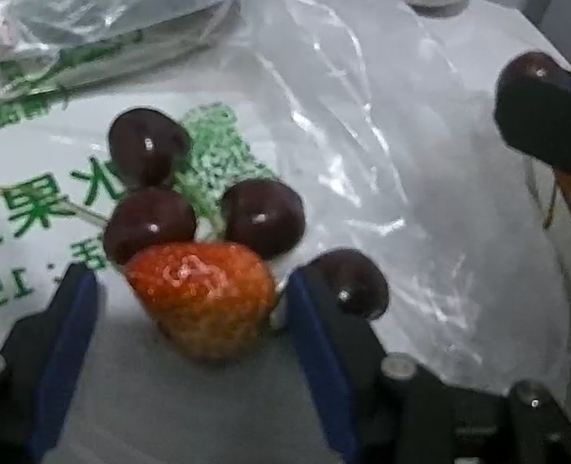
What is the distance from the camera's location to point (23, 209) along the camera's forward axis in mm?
139

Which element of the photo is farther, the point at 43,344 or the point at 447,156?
the point at 447,156

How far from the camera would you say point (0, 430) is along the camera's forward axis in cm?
6.1

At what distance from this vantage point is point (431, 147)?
0.484ft

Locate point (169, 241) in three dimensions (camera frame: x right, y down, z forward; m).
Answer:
(-0.031, 0.003, 0.125)

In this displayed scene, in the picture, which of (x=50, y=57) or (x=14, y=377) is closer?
(x=14, y=377)

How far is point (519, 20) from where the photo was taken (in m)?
0.378

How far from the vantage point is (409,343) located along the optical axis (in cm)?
14.8

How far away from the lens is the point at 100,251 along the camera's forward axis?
14.0 cm

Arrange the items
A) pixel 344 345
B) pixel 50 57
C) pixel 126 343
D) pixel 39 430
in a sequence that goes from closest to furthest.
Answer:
pixel 39 430 < pixel 344 345 < pixel 126 343 < pixel 50 57

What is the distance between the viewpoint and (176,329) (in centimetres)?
11.5

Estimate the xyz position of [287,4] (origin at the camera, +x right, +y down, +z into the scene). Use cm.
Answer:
(0.3, -7.7, 14.9)

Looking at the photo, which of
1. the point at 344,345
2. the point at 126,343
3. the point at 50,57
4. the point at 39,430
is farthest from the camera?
the point at 50,57

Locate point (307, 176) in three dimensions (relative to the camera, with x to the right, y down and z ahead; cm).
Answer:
(0.8, -2.0, 17.3)

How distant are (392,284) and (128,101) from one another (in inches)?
4.91

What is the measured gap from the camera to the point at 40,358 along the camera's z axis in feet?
0.253

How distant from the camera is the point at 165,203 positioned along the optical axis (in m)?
0.129

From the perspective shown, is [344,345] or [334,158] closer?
[344,345]

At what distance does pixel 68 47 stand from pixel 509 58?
12.09 inches

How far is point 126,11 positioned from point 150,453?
0.142 m

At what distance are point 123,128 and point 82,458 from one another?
10.3 cm

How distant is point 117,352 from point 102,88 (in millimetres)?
112

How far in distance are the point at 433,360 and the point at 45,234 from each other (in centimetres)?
13.1
